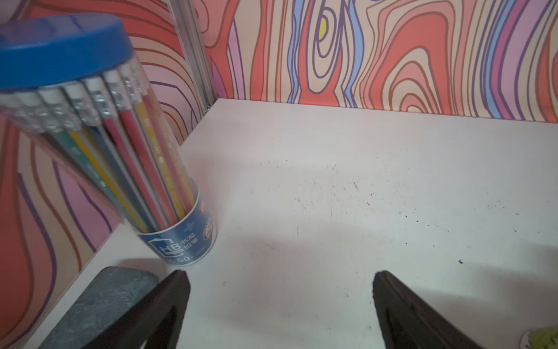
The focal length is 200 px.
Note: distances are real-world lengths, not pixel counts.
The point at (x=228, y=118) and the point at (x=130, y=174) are 30.8 cm apart.
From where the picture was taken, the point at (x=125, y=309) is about 16.6 cm away.
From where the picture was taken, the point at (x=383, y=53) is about 37.8 cm away.
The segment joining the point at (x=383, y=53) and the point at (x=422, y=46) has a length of 6.6 cm.
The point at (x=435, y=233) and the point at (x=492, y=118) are 35.8 cm apart.
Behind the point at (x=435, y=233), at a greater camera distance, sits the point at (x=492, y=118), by 17.5 cm.
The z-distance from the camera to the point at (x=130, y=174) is 12.8 cm.
